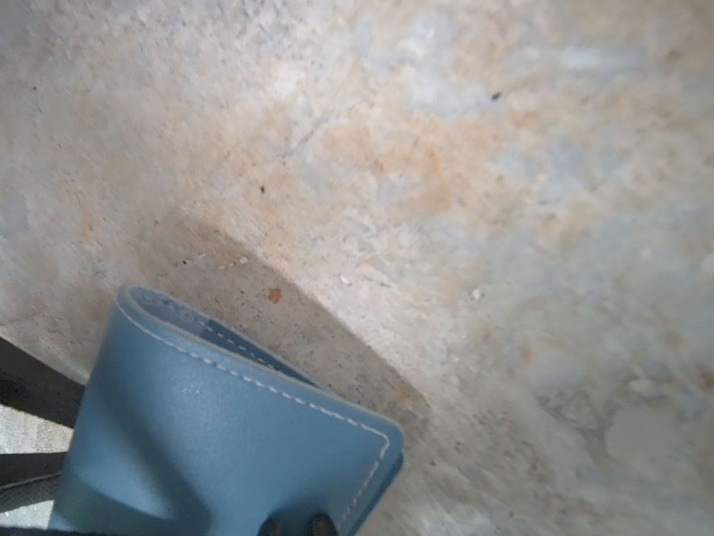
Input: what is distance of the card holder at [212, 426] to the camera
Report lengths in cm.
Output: 7.9 cm.
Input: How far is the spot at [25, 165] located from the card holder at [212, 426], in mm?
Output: 110 mm.
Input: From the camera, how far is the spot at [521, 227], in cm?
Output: 8.3 cm.
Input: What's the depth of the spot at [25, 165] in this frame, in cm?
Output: 11.7 cm.
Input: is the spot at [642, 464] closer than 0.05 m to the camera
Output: Nope.
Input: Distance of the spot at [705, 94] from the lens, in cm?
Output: 7.6 cm.
